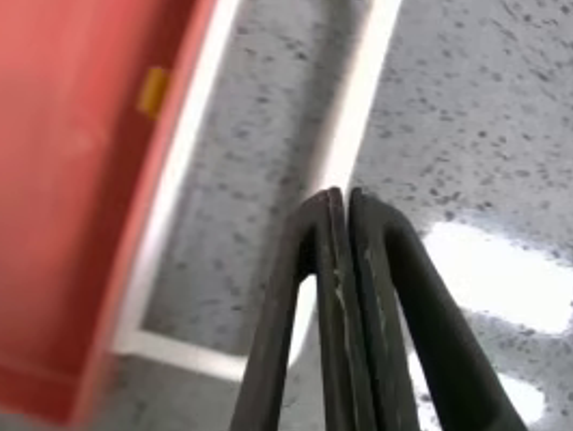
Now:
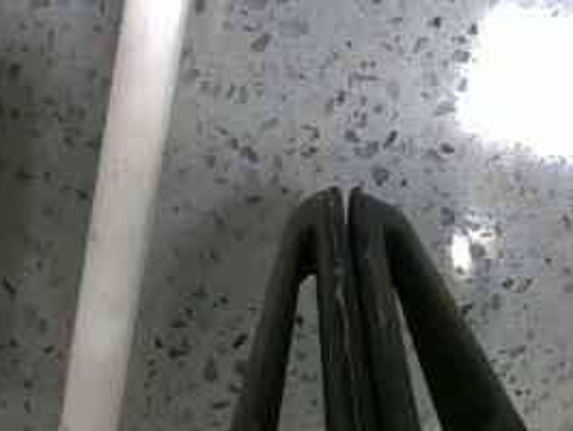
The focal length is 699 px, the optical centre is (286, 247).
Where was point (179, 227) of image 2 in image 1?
hidden
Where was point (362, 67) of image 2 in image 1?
[441, 154]
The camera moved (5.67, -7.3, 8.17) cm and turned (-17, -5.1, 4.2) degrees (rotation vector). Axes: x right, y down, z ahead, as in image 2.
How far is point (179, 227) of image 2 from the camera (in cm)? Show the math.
Match in image 1: hidden, so can't triangulate
Depth by eye ≈ 15.0 cm
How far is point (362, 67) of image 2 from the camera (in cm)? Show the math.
Match in image 1: (441, 154)
Lens distortion: small
Without the rotation = (441, 154) rotated by (17, 5.1, -4.2) degrees = (510, -94)
Disparity in y = -94 - 67 = -161 px
Pixels from centre = -94 - 247 = -341 px
Depth = (focal length · move down - pixels from centre · move ahead) / disparity = (699 · (-7.3) - (-341) · 8.17) / (-161) = (-5102.7 - (-2785.97)) / (-161) = -2316.73 / (-161) = 14.4 cm
